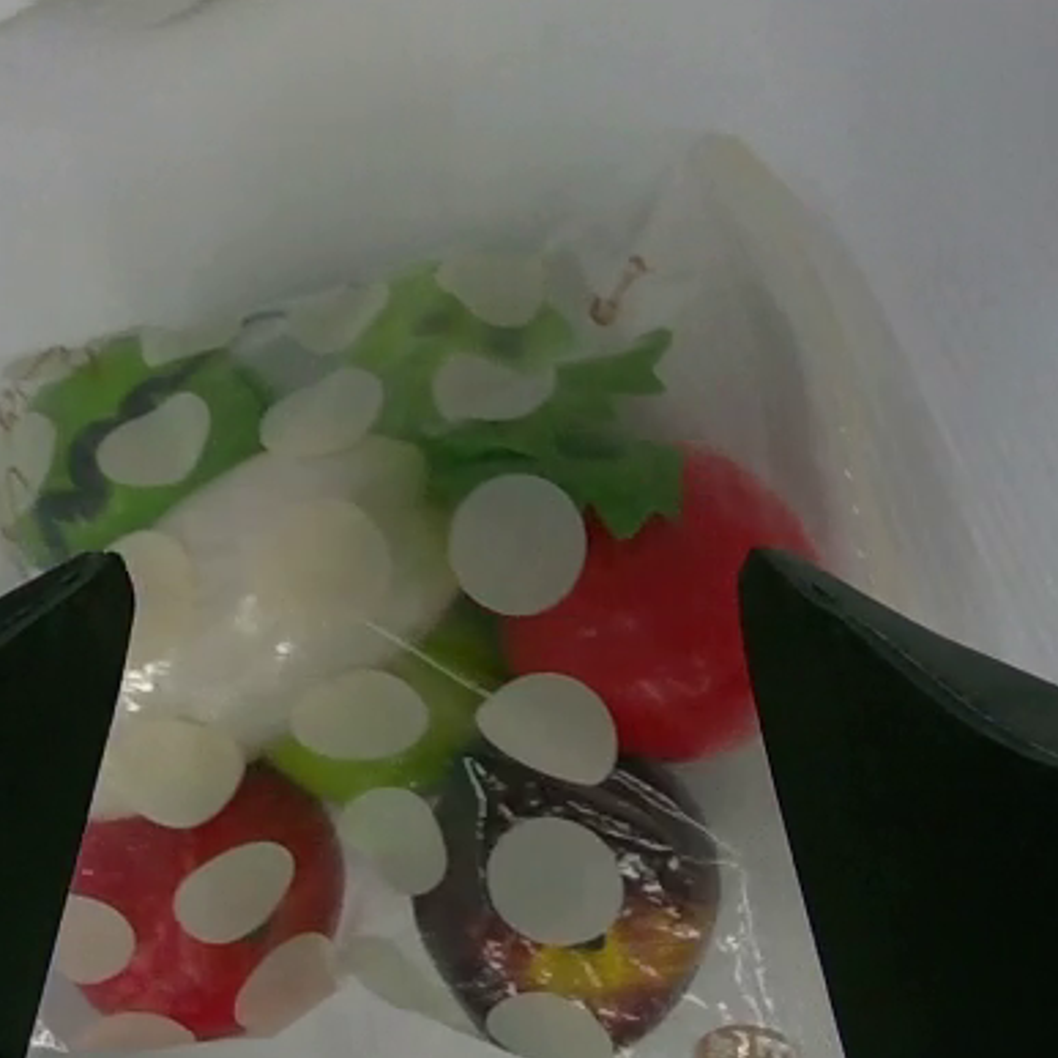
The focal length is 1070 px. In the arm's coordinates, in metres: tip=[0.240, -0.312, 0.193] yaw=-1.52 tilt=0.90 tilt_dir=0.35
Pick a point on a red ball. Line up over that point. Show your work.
Red ball: pixel (643, 630)
Spot straight below the gripper: (566, 527)
Error right in the picture ≈ 0.015 m
Error up in the picture ≈ -0.023 m
Picture right, in the arm's axes = (cos(yaw), sin(yaw)) = (cos(-1.52), sin(-1.52)) = (0.051, -0.999)
Picture up, in the arm's axes = (-sin(yaw), cos(yaw)) = (0.999, 0.051)
Move = error right × picture right + error up × picture up = 0.015 × (0.051, -0.999) + (-0.023) × (0.999, 0.051) = (-0.022, -0.016) m
New position = tip + move = (0.240, -0.312) + (-0.022, -0.016) = (0.218, -0.328) m
Distance to move = √((-0.022)² + (-0.016)²) = 0.027 m
Already lined up (within 0.02 m)? 0.027 ≥ 0.02, so no
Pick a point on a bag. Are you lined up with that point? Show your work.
Bag: pixel (438, 509)
Spot straight below the gripper: (566, 527)
Error right in the picture ≈ -0.024 m
Error up in the picture ≈ 0.003 m
Picture right, in the arm's axes = (cos(yaw), sin(yaw)) = (cos(-1.52), sin(-1.52)) = (0.051, -0.999)
Picture up, in the arm's axes = (-sin(yaw), cos(yaw)) = (0.999, 0.051)
Move = error right × picture right + error up × picture up = -0.024 × (0.051, -0.999) + 0.003 × (0.999, 0.051) = (0.002, 0.024) m
New position = tip + move = (0.240, -0.312) + (0.002, 0.024) = (0.242, -0.288) m
Distance to move = √(0.002² + 0.024²) = 0.024 m
Lined up (within 0.02 m)? 0.024 ≥ 0.02, so no
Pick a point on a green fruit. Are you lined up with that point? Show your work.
Green fruit: pixel (86, 509)
Spot straight below the gripper: (566, 527)
Error right in the picture ≈ -0.110 m
Error up in the picture ≈ 0.002 m
Picture right, in the arm's axes = (cos(yaw), sin(yaw)) = (cos(-1.52), sin(-1.52)) = (0.051, -0.999)
Picture up, in the arm's axes = (-sin(yaw), cos(yaw)) = (0.999, 0.051)
Move = error right × picture right + error up × picture up = -0.110 × (0.051, -0.999) + 0.002 × (0.999, 0.051) = (-0.004, 0.110) m
New position = tip + move = (0.240, -0.312) + (-0.004, 0.110) = (0.236, -0.202) m
Distance to move = √((-0.004)² + 0.110²) = 0.110 m
Lined up (within 0.02 m)? 0.110 ≥ 0.02, so no
